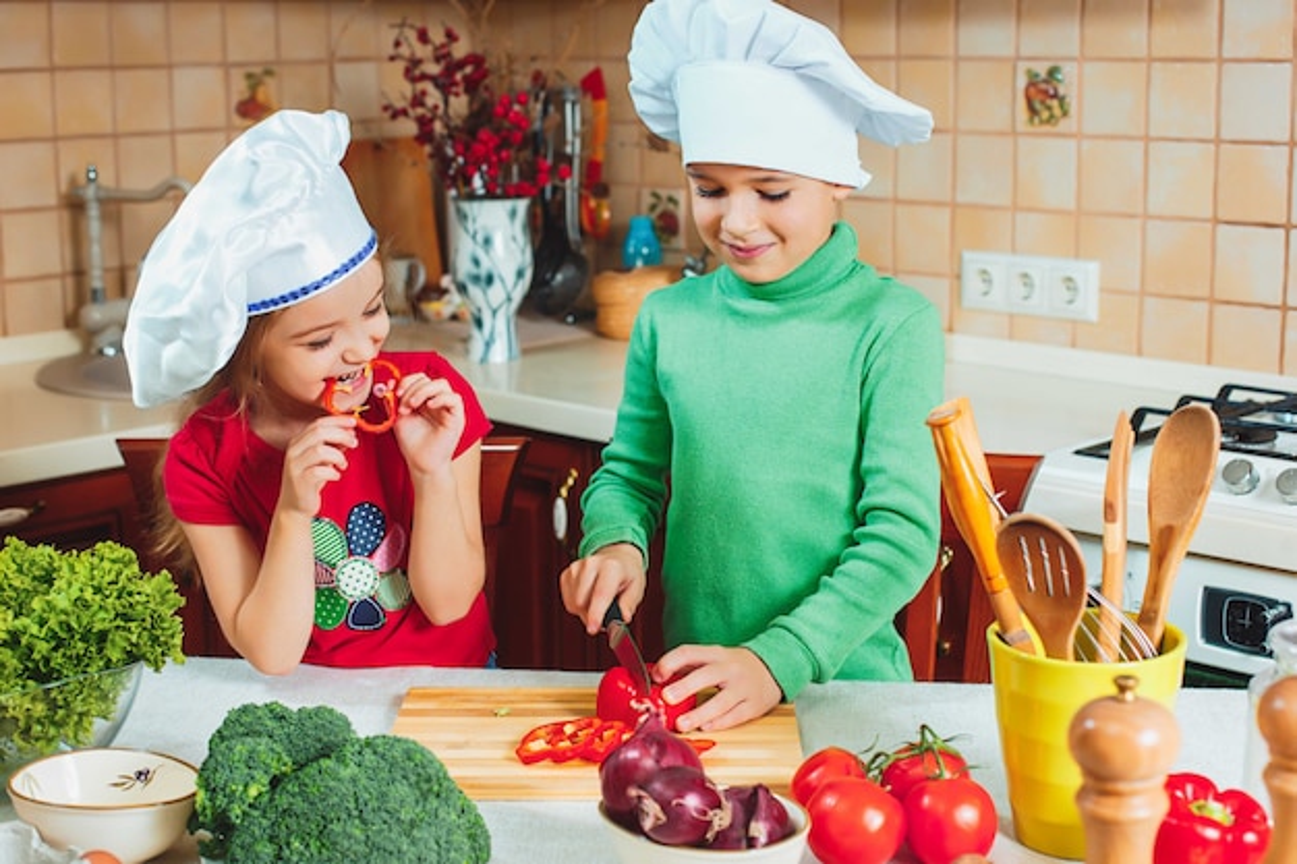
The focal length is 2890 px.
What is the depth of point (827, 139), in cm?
271.4
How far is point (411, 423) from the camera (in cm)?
269.8
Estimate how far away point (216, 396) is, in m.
2.812
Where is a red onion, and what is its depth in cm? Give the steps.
Location: (641, 765)
Opposite edges: (603, 802), (674, 734)
Size in the image = √((674 - 603)² + (802 - 734)²) = 98 px
Actual size ≈ 6.7 cm
Distance = focal length × actual size / size in the image = 2890 × 6.7 / 98 = 197.6 cm
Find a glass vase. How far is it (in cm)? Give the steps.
Location: (492, 272)
Opposite edges: (490, 199), (494, 361)
Size in the image = √((494 - 490)² + (361 - 199)²) = 162 px
Actual size ≈ 22.8 cm
Distance = focal length × actual size / size in the image = 2890 × 22.8 / 162 = 406.7 cm
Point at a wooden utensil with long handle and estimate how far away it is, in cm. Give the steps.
Location: (974, 510)
Opposite edges: (943, 405), (1018, 649)
Size in the image = √((1018 - 943)² + (649 - 405)²) = 255 px
Actual size ≈ 18.5 cm
Distance = focal length × actual size / size in the image = 2890 × 18.5 / 255 = 209.7 cm
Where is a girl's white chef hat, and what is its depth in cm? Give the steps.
Location: (245, 249)
Opposite edges: (131, 388), (349, 125)
Size in the image = √((349 - 131)² + (388 - 125)²) = 342 px
Actual size ≈ 30.0 cm
Distance = focal length × actual size / size in the image = 2890 × 30.0 / 342 = 253.5 cm
